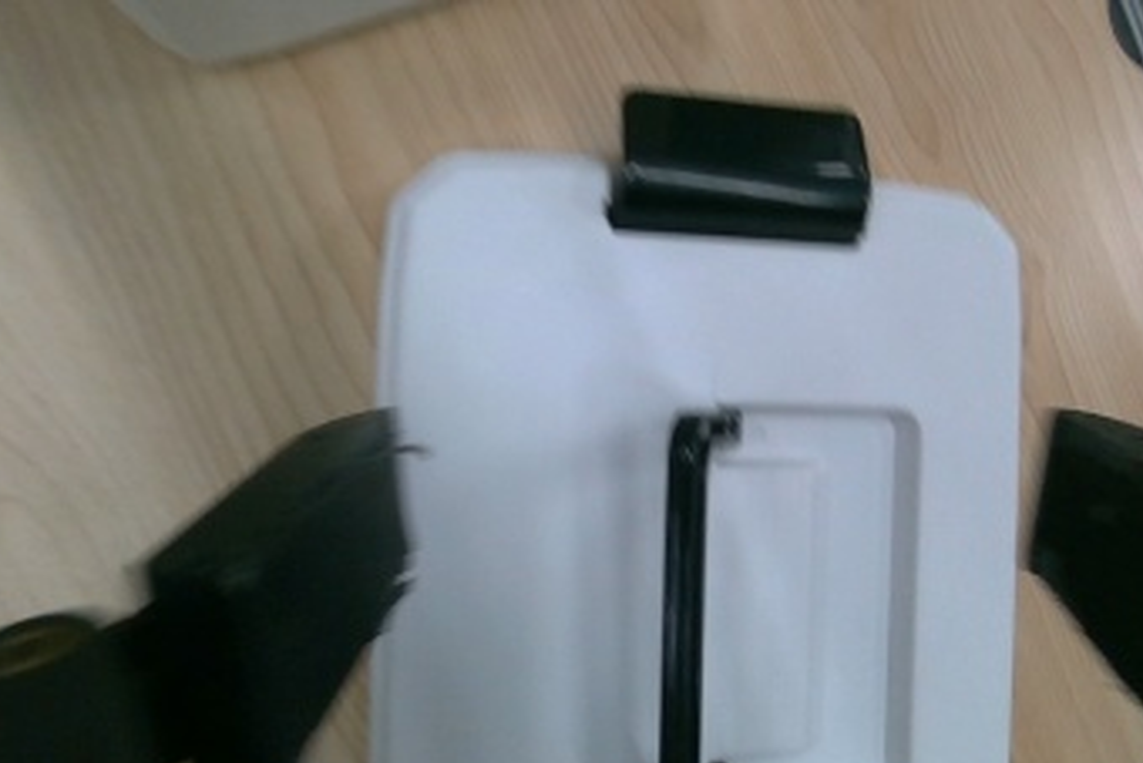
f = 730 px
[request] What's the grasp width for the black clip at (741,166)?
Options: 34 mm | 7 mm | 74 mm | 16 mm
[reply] 34 mm
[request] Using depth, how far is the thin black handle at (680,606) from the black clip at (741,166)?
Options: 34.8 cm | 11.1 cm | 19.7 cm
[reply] 11.1 cm
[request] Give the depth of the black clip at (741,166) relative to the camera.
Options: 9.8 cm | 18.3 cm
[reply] 18.3 cm
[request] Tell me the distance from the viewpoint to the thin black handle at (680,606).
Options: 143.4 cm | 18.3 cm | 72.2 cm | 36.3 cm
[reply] 18.3 cm
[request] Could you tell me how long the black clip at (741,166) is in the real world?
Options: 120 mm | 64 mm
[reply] 64 mm
